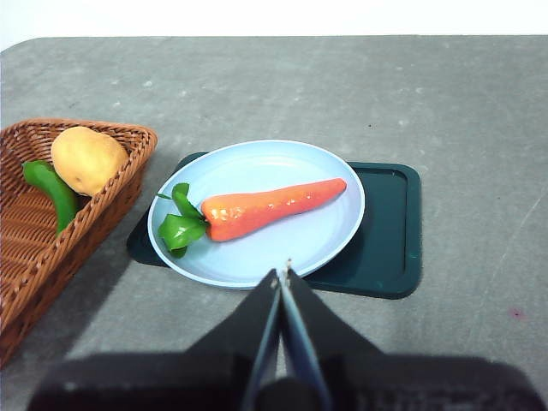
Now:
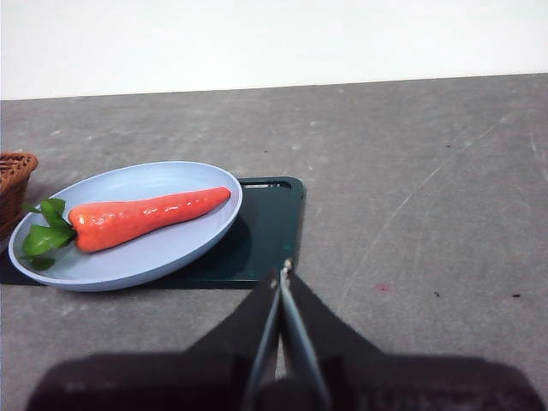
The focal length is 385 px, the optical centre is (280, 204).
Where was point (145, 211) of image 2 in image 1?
[269, 205]
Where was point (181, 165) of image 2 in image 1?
[292, 146]
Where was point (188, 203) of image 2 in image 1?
[308, 196]
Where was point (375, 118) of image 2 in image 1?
[491, 88]
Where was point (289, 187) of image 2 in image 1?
[405, 179]
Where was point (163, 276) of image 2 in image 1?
hidden
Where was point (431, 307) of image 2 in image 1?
out of view
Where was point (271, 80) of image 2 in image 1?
[365, 28]
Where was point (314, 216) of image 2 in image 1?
[433, 215]
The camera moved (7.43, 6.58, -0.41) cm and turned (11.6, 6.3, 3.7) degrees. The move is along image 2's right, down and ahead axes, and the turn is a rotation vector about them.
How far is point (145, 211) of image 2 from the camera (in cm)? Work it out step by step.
Match in image 1: (269, 205)
Lens distortion: small
With the camera's turn undone = (269, 205) rotated by (-11.6, -6.3, -3.7) degrees = (228, 287)
Shift in x = 228 - 145 = 83 px
Pixels from centre = 228 - 280 = -52 px
Depth = (focal length × move right - pixels from centre × move ahead) / shift = (385 × 7.43 - (-52) × (-0.41)) / 83 = (2860.55 - 21.32) / 83 = 2839.23 / 83 = 34.2 cm
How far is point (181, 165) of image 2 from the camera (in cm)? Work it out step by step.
Match in image 1: (292, 146)
Lens distortion: small
With the camera's turn undone = (292, 146) rotated by (-11.6, -6.3, -3.7) degrees = (248, 225)
Shift in x = 248 - 181 = 67 px
Pixels from centre = 248 - 280 = -32 px
Depth = (focal length × move right - pixels from centre × move ahead) / shift = (385 × 7.43 - (-32) × (-0.41)) / 67 = (2860.55 - 13.12) / 67 = 2847.43 / 67 = 42.5 cm
